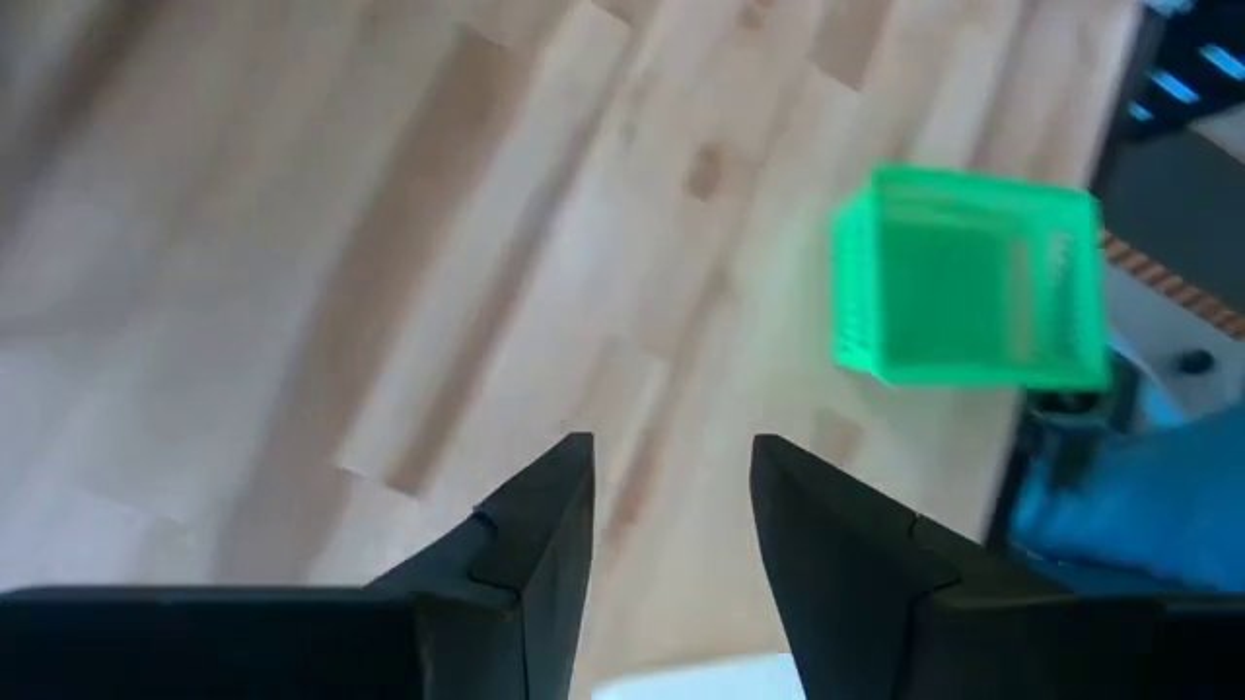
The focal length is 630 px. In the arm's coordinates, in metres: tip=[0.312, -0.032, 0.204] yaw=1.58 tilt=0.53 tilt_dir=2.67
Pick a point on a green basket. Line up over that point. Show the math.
Green basket: at (965, 271)
Going straight down, the gripper lands at: (534, 444)
Error right in the image ≈ 0.272 m
Error up in the image ≈ 0.108 m
Image right, in the arm's axes = (cos(yaw), sin(yaw)) = (cos(1.58), sin(1.58)) = (-0.009, 1.000)
Image up, in the arm's axes = (-sin(yaw), cos(yaw)) = (-1.000, -0.009)
Move = error right × image right + error up × image up = 0.272 × (-0.009, 1.000) + 0.108 × (-1.000, -0.009) = (-0.110, 0.271) m
Goal = tip + move = (0.312, -0.032) + (-0.110, 0.271) = (0.202, 0.239) m
Length of the move = √((-0.110)² + 0.271²) = 0.292 m
Lined up to begin with (within 0.02 m)? 0.292 ≥ 0.02, so no
